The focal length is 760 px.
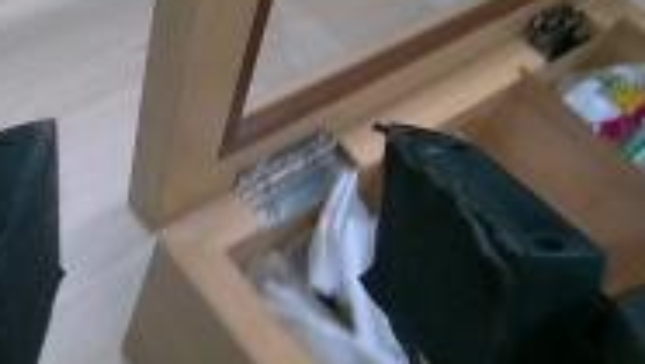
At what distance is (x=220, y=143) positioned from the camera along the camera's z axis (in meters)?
0.189

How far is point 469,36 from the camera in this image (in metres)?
0.258

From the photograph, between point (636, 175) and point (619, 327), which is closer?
point (619, 327)

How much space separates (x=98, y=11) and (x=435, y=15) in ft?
0.526

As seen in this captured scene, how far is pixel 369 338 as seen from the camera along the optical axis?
0.634 feet

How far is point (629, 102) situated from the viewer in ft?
1.019

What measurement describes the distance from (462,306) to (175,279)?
0.403 ft

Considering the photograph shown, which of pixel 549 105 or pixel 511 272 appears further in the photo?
pixel 549 105

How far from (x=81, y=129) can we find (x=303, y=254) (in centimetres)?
12.2

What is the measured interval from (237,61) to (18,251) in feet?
0.331

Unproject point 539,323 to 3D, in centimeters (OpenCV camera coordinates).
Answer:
(2.0, 1.3, 7.8)

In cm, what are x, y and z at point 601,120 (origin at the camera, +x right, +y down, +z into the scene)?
(9.7, -2.3, 29.6)

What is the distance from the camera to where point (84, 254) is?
0.260 meters

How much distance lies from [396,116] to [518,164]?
6.0 cm

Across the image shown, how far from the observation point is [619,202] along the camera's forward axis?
26.9 centimetres

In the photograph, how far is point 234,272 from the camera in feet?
0.626

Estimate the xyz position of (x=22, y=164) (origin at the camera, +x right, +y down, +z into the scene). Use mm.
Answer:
(-37, -2, 88)

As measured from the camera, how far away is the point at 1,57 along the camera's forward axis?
0.978 feet

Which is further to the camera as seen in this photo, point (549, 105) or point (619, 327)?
point (549, 105)

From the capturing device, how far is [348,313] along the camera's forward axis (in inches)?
7.78

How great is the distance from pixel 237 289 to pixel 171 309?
0.085 feet
